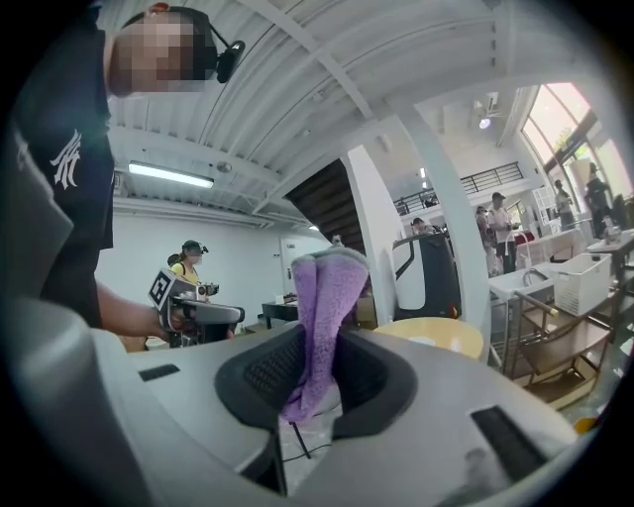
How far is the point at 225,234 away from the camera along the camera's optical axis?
311.4 centimetres

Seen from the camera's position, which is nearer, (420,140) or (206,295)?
(206,295)

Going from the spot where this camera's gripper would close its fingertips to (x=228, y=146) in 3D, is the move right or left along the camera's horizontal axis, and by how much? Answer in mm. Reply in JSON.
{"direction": "left", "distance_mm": 1131}

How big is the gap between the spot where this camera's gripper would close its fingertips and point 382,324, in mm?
1676

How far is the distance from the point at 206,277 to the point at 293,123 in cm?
307.1

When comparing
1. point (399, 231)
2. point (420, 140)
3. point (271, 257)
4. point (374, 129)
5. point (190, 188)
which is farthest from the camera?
point (271, 257)

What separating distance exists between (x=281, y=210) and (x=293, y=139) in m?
1.873

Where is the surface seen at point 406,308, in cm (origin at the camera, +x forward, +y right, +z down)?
(147.5, 103.5, 64.1)

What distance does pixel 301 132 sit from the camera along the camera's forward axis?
5.298ft

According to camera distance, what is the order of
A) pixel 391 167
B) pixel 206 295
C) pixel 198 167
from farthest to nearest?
pixel 391 167, pixel 198 167, pixel 206 295

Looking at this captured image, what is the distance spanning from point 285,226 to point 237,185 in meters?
2.114

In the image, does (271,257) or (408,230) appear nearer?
(271,257)

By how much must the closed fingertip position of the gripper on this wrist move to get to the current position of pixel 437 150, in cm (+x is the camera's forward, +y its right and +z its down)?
(81.7, 106.0, -92.6)

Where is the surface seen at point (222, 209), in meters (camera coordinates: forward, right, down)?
(3.051, -2.108, -0.965)

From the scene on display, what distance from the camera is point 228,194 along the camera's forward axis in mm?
2643

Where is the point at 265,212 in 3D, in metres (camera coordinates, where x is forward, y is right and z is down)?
(3.225, -1.094, -0.882)

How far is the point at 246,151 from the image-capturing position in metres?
1.746

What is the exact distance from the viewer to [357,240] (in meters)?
3.327

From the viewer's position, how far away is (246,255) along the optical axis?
3369 millimetres

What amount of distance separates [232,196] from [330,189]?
6.473 ft

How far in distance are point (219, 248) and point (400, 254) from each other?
336.4cm

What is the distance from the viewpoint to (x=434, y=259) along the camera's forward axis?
4.250ft

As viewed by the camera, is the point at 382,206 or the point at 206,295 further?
the point at 382,206

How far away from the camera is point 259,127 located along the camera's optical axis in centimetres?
142.9

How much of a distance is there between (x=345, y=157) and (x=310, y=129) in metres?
0.586

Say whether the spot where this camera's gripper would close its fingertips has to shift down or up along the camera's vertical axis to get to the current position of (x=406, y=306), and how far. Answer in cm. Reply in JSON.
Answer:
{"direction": "down", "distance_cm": 56.4}

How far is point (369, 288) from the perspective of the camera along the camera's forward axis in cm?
198.5
